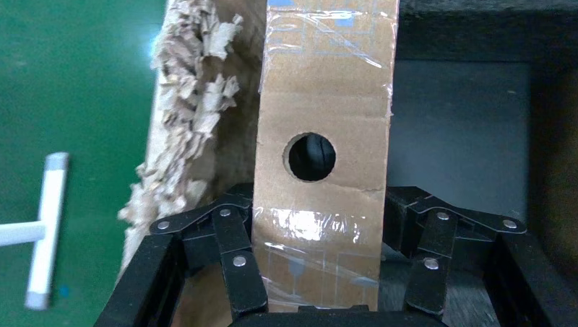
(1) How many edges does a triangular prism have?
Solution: Nine
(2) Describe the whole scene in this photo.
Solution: Two black gripper fingers are on either side of a piece of brown cardboard that has a hole in it and shiny clear tape on it. Behind it are a dark open container on the right and a ragged, torn cardboard edge on the left. A green surface with a white T-shaped item is visible at the far left.
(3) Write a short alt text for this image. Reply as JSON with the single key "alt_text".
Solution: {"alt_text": "Black gripper fingers on either side of a taped piece of brown cardboard, with a green surface to the left"}
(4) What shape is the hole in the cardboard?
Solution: Round
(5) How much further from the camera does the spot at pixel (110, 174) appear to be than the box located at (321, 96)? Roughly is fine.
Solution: 0.26 metres
